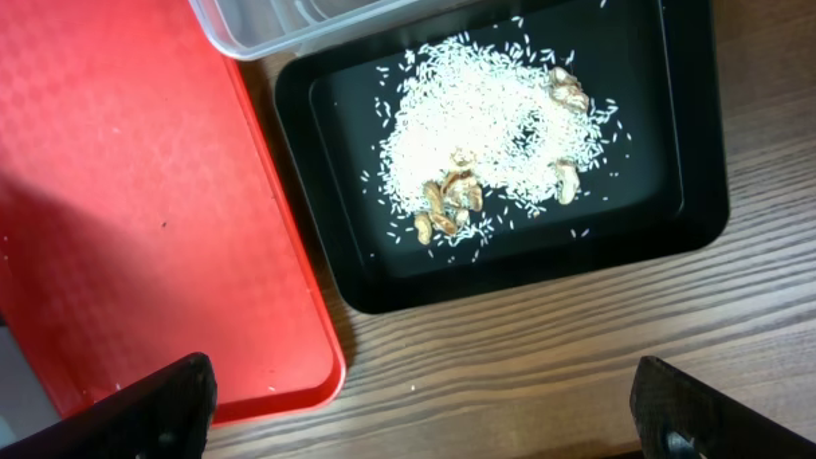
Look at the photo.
Where's the black tray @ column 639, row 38 relative to the claw, left or right?
Answer: right
How much more must the gripper move forward for its fingers to be level with the black tray?
Answer: around 0.239 metres
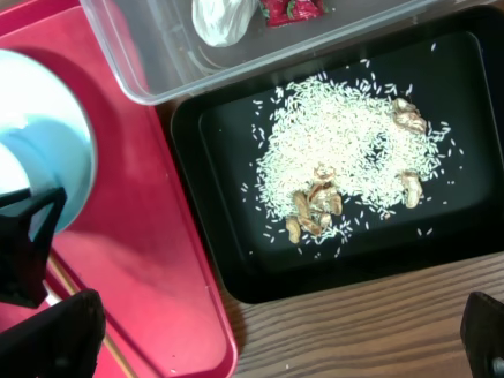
Where's the black tray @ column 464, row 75 relative to the claw, left or right?
Answer: right
How much more must the gripper move forward for its fingers to be level with the black tray?
Answer: around 0.241 metres
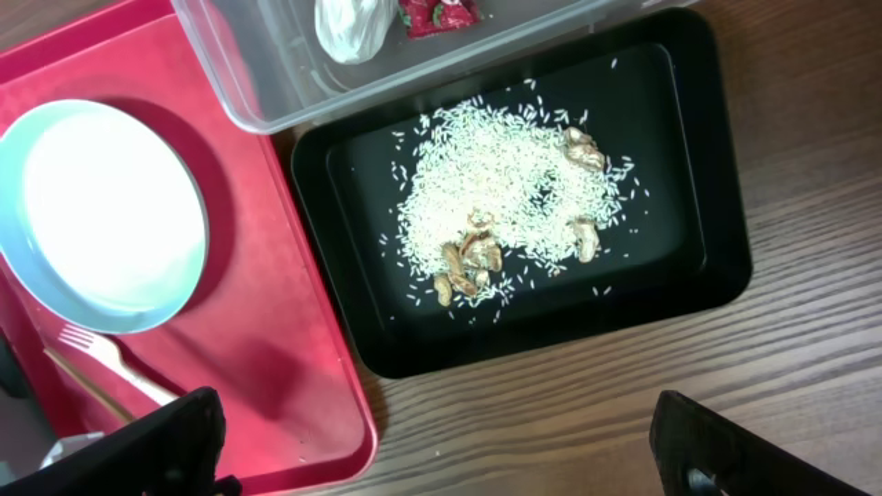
Where's the black tray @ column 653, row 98 relative to the claw, left or right?
Answer: right
How much more must the gripper move forward for its fingers to be level with the black tray?
Answer: around 0.241 metres
